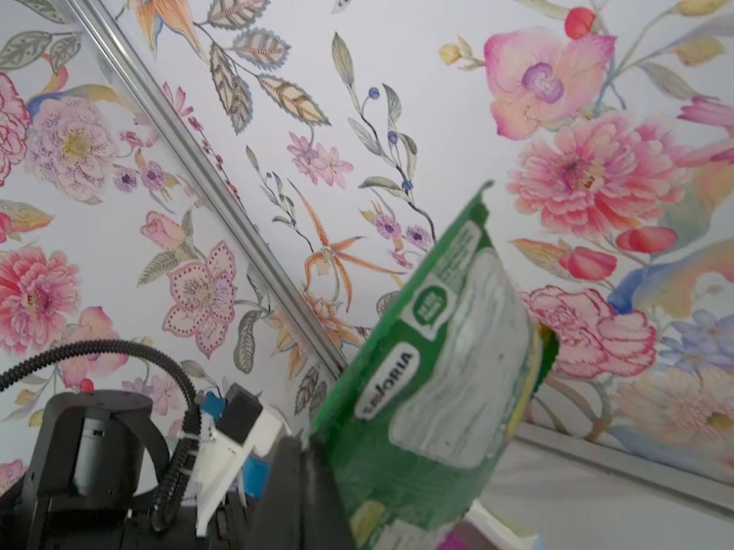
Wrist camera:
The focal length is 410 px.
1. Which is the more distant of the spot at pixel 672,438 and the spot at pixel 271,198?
spot at pixel 271,198
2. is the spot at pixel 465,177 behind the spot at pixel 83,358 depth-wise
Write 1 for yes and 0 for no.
0
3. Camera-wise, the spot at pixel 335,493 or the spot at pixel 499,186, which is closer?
spot at pixel 335,493
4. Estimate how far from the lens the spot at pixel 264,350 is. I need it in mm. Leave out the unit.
750
